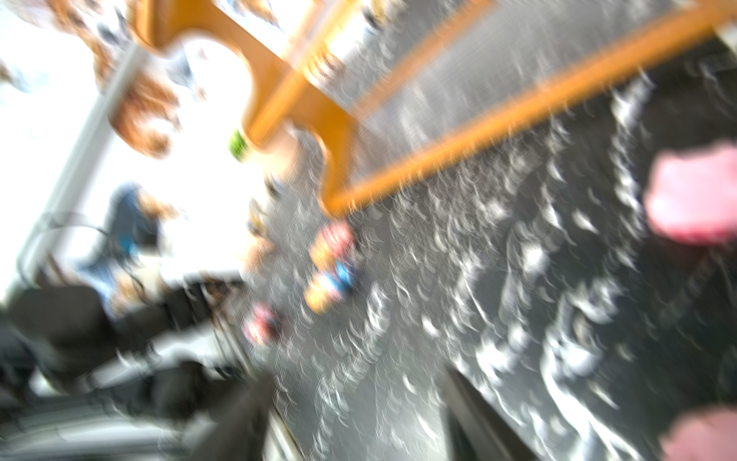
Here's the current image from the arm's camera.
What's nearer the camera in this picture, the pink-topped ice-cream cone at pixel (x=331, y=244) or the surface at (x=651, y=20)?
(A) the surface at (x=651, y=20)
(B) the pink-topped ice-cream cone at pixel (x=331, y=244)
(A) the surface at (x=651, y=20)
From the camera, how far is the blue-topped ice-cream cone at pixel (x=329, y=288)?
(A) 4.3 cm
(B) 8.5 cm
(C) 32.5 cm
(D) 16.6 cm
(C) 32.5 cm
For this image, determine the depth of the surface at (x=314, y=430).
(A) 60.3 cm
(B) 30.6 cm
(B) 30.6 cm
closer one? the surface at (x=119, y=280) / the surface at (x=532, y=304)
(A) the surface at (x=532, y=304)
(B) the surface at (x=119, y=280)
(A) the surface at (x=532, y=304)
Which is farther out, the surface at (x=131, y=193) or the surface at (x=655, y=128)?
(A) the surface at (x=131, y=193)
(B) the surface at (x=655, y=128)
(A) the surface at (x=131, y=193)
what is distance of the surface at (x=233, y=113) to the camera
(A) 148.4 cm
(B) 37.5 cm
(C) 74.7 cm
(C) 74.7 cm
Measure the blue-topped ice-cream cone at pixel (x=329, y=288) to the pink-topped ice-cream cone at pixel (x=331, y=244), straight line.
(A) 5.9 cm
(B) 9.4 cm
(A) 5.9 cm
